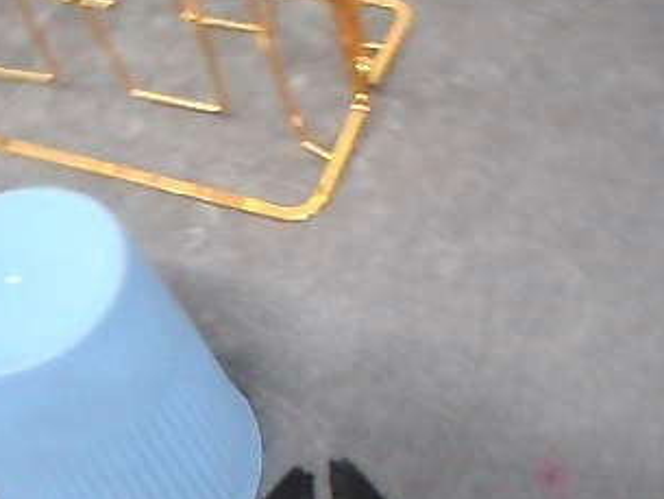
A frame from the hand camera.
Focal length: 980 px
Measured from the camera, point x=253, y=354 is 0.341 m away.
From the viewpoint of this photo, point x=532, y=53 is 0.415 m away.
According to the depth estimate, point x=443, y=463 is 0.309 m from the camera.
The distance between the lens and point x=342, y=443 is 0.317 m.
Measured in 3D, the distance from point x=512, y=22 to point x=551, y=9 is 0.018 m.
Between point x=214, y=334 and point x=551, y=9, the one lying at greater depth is point x=551, y=9.
